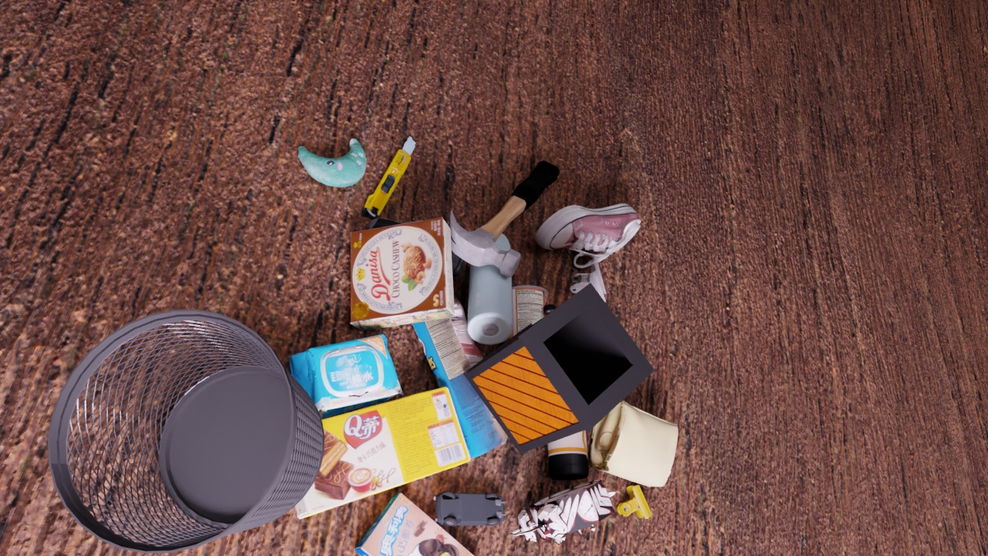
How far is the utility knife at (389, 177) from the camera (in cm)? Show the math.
Opposite edges: (412, 138), (368, 217)
Physical size across the view ~ 14.5 cm
Size in pixels = sqrt((412 - 368)**2 + (217 - 138)**2) = 90 px
Focal length ~ 710 px
Depth = focal length * physical size / size in pixels = 710 * 14.5 / 90 = 114.4 cm
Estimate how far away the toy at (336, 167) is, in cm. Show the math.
Opposite edges: (299, 159), (366, 159)
Physical size across the view ~ 10.4 cm
Size in pixels = 366 - 299 = 67 px
Depth = focal length * physical size / size in pixels = 710 * 10.4 / 67 = 110.2 cm
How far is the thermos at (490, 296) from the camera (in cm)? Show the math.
Opposite edges: (500, 235), (499, 343)
Physical size across the view ~ 16.5 cm
Size in pixels = sqrt((500 - 499)**2 + (343 - 235)**2) = 108 px
Depth = focal length * physical size / size in pixels = 710 * 16.5 / 108 = 108.5 cm
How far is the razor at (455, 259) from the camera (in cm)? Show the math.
Opposite edges: (372, 218), (462, 269)
Physical size across the view ~ 16.0 cm
Size in pixels = sqrt((462 - 372)**2 + (269 - 218)**2) = 103 px
Depth = focal length * physical size / size in pixels = 710 * 16.0 / 103 = 110.3 cm
